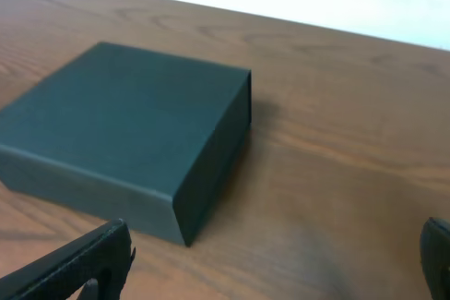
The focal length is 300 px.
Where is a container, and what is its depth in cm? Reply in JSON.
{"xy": [117, 143], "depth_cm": 25.4}
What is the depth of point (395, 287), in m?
0.260
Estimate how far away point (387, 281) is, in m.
0.263
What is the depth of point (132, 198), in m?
0.236
